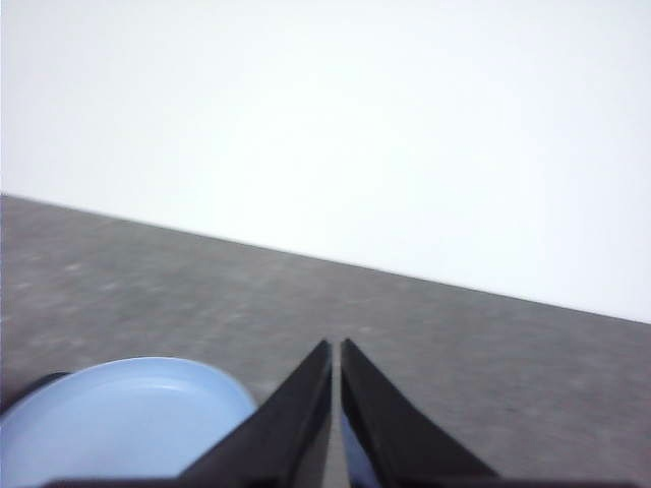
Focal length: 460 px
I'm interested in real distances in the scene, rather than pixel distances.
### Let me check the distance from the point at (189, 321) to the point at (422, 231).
37.0 centimetres.

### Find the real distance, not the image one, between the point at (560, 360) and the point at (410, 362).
20.2 centimetres.

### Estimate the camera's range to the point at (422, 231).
71.8 centimetres.

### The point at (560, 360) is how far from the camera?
58.4 centimetres.

